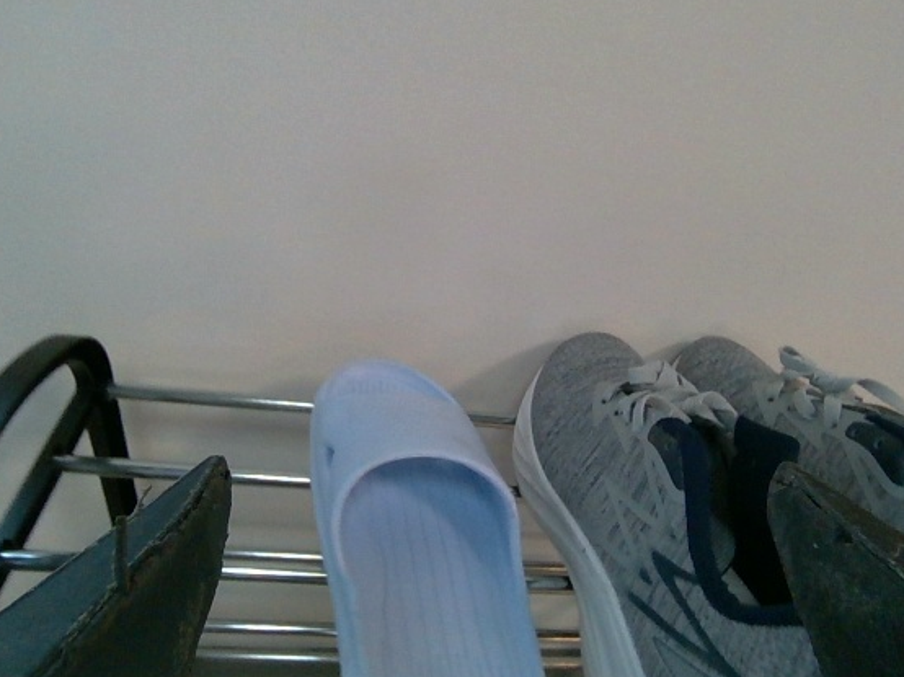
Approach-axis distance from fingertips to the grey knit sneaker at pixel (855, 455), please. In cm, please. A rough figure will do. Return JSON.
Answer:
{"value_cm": 15}
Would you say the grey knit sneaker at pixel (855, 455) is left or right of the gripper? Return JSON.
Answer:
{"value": "right"}
